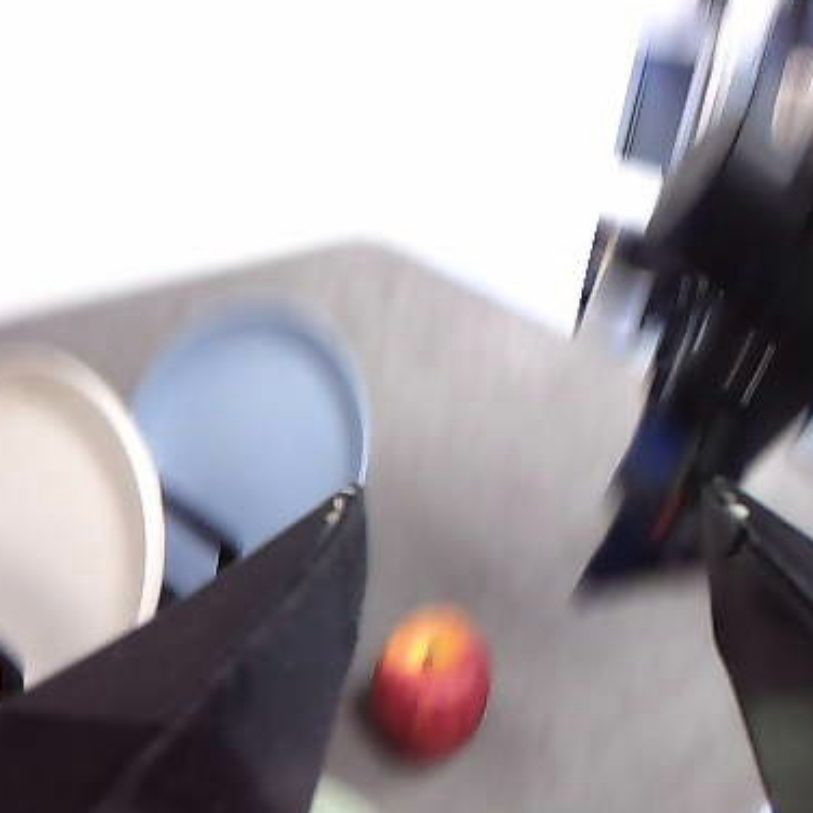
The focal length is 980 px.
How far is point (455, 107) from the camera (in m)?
1.343
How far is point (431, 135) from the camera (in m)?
1.328
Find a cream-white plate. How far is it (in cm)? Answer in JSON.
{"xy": [27, 513], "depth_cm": 57.1}
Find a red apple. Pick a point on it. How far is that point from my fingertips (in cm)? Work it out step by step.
Where the fingertips would meet: at (536, 515), depth ≈ 13.3 cm
Red apple: at (429, 680), depth ≈ 56.8 cm
Ahead = object depth - fingertip depth = 56.8 - 13.3 = 43.5 cm
Right of the fingertips ≈ -6.2 cm
Down from the fingertips ≈ 18.3 cm
Total distance = √(ahead² + right² + down²) = √(43.5² + (-6.2)² + 18.3²) = 47.6 cm
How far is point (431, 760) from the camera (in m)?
0.594
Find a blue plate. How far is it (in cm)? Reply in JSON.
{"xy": [251, 424], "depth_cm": 68.2}
